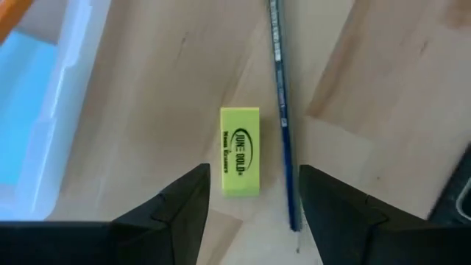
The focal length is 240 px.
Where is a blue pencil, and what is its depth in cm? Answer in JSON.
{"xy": [278, 74], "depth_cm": 12.2}
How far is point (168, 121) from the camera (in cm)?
12.7
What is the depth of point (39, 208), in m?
0.128
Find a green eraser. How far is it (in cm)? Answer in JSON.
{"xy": [239, 118], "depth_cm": 12.0}
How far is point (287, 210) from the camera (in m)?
0.138
